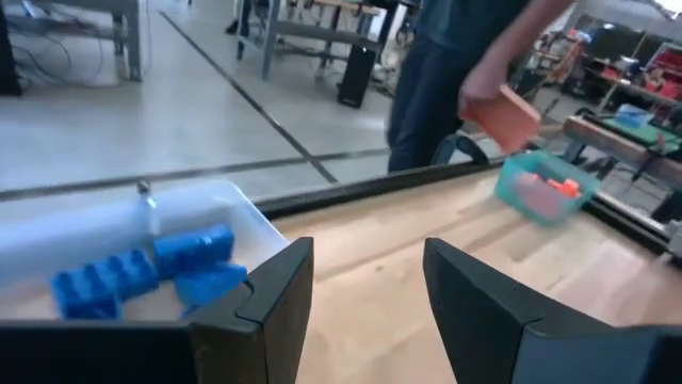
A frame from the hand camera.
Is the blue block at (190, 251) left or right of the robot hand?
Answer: Left.
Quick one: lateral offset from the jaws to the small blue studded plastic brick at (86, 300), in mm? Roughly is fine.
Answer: 178 mm left.
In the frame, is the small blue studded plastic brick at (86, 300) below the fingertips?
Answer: Yes.
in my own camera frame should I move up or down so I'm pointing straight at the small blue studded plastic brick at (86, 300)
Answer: Down.
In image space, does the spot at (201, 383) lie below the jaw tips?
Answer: Yes.
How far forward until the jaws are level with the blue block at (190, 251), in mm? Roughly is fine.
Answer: 151 mm.
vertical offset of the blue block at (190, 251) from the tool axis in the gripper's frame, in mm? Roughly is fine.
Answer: 83 mm down.
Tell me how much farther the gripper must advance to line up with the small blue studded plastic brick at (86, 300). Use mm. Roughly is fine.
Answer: 89 mm.
